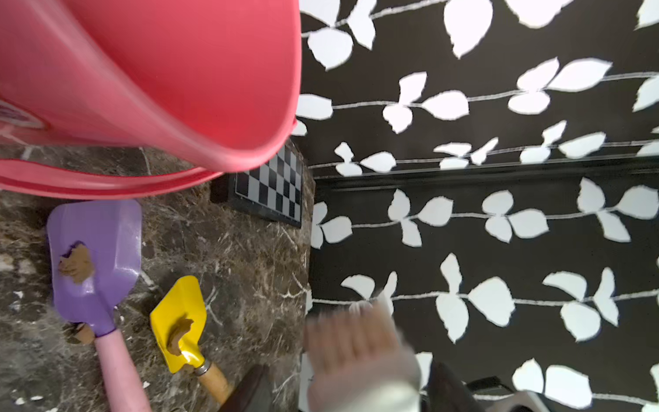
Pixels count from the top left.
What distance is point (240, 334) from the camera at?
A. 0.456 meters
B. 0.938 meters
A
Can you tell how far point (235, 200) is from the camera?
A. 0.789 meters
B. 0.406 meters
B
What's the 3D distance point (447, 385) to point (240, 334)?
A. 0.777 meters
B. 0.242 meters
C. 0.434 meters
D. 1.392 meters
C
point (509, 302) or point (447, 385) nearer to camera
A. point (447, 385)
B. point (509, 302)
A
Quick check: how far is point (587, 329) from point (657, 207)?
A. 0.361 meters
B. 0.219 meters
C. 0.594 meters
D. 0.977 meters
A
